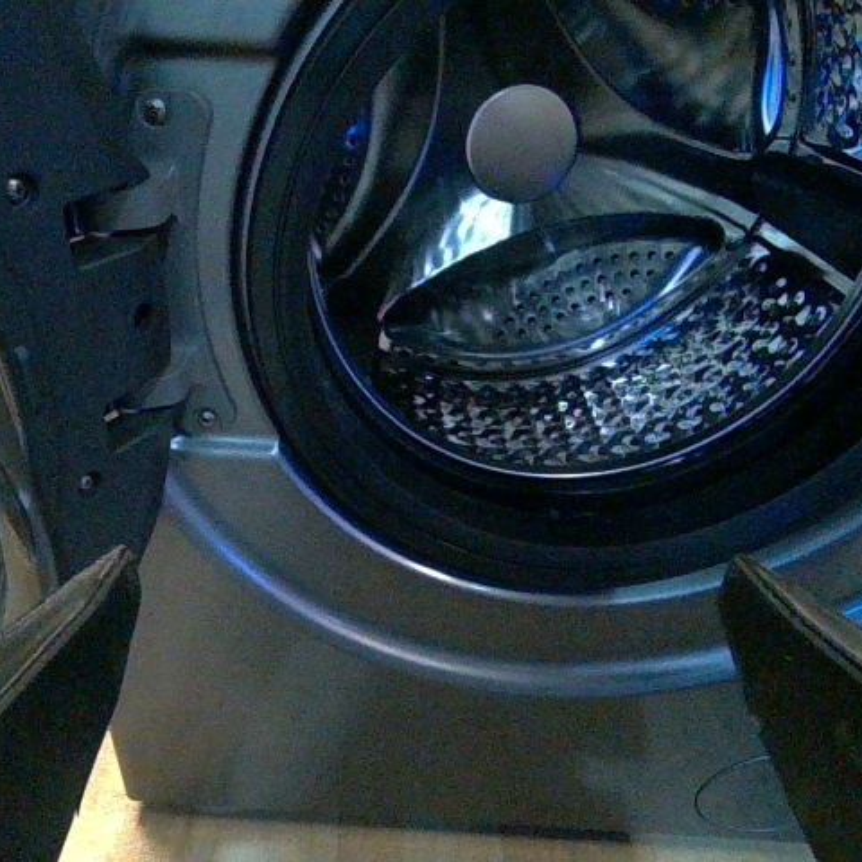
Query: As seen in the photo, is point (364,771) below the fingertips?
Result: Yes.
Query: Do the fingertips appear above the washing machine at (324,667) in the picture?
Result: Yes.
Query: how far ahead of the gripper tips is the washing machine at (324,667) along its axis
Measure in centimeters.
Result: The washing machine at (324,667): 25.6 cm.
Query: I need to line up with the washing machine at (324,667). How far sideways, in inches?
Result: 1.2 in left.
